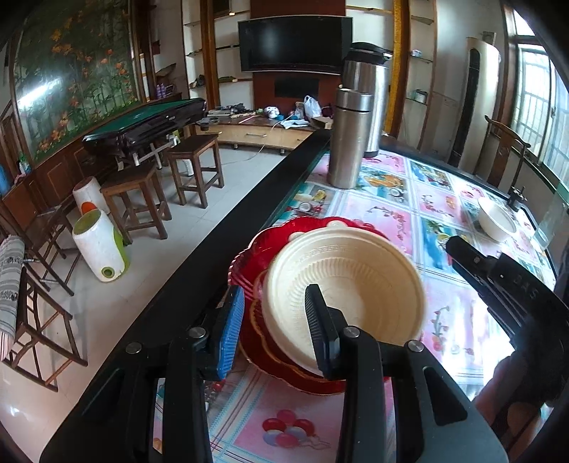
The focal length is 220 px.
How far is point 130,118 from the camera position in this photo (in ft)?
4.458

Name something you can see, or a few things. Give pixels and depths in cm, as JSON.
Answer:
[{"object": "cream plate", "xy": [343, 281], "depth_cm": 21.9}, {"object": "red plate", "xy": [261, 357], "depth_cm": 15.1}]

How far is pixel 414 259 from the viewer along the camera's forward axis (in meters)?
0.274

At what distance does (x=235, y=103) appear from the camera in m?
2.525

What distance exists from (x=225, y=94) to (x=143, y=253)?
2.328m

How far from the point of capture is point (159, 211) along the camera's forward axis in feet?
4.635

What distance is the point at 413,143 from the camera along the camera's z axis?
6.114ft

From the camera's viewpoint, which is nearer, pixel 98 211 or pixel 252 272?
pixel 252 272

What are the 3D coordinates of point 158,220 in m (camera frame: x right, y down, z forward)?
(-0.750, -0.085, 1.298)

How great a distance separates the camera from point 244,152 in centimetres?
235.6

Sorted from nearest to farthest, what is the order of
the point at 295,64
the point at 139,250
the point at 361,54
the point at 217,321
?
the point at 217,321 < the point at 361,54 < the point at 139,250 < the point at 295,64

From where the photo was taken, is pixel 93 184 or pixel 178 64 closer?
pixel 93 184

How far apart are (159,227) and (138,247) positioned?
22.5 cm

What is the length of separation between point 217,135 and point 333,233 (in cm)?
159.7

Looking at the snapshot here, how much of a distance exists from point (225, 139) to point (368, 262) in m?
2.584

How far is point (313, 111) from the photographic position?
2.069m

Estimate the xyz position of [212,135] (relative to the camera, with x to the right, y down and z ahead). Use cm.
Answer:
(-47.2, -75.6, 153.5)

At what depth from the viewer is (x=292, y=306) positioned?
182 mm
